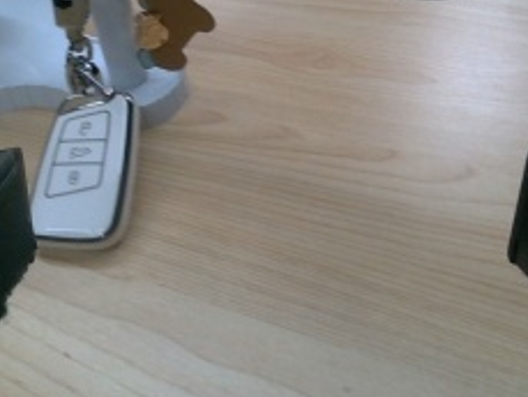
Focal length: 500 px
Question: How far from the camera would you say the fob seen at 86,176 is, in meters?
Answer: 0.201

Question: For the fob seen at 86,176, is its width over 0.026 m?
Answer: Yes.

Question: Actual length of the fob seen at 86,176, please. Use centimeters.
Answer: 6.4

